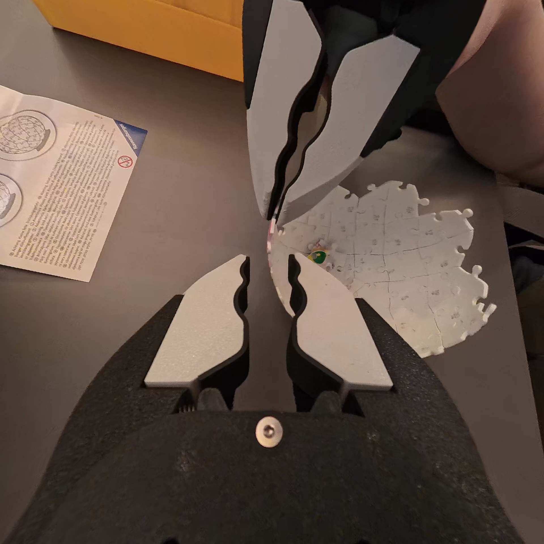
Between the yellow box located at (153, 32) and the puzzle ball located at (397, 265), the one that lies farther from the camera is the yellow box.
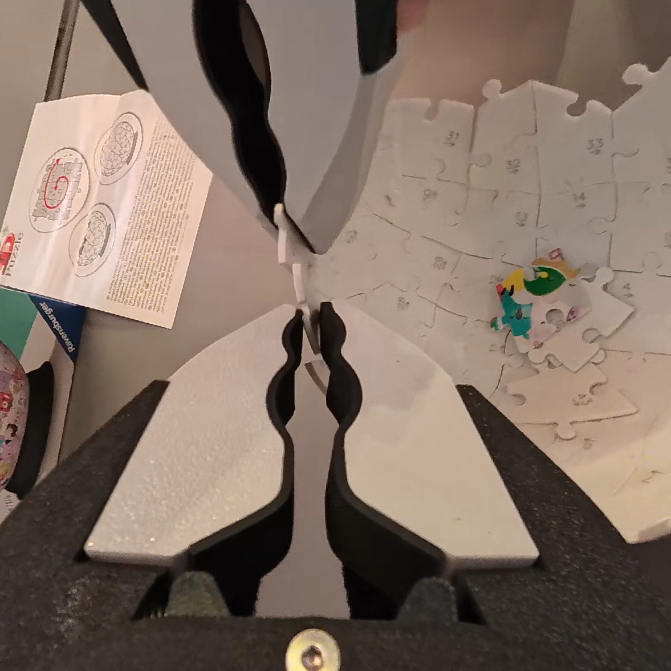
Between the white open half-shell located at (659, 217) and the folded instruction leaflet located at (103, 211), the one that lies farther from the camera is the folded instruction leaflet.
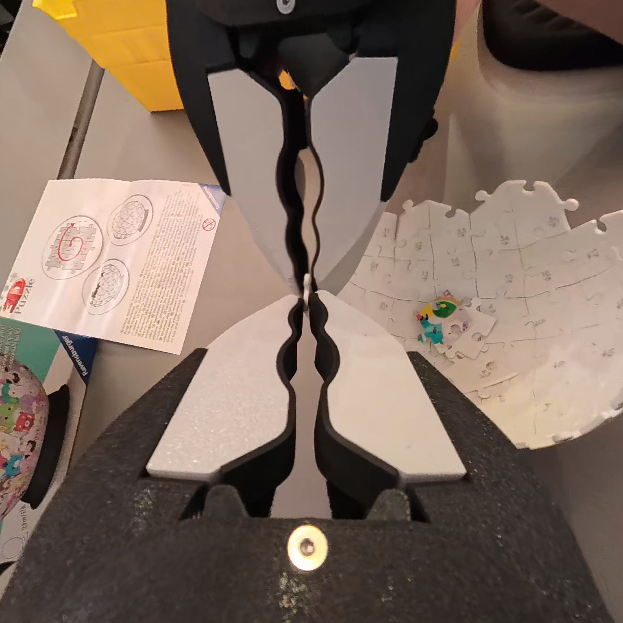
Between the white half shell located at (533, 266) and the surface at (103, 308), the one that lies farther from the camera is the surface at (103, 308).
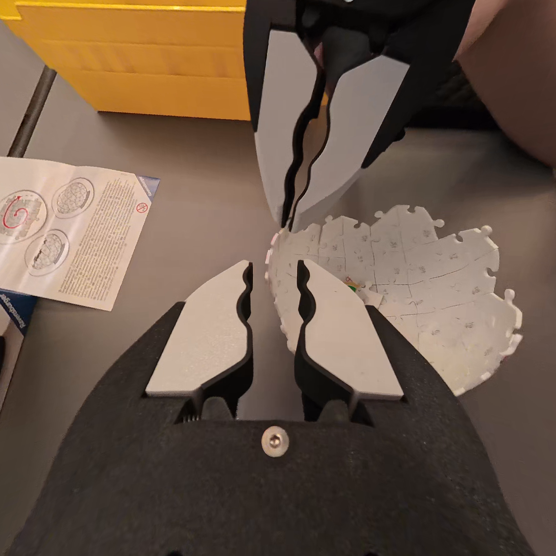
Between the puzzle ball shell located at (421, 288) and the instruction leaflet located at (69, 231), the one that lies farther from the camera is the instruction leaflet.
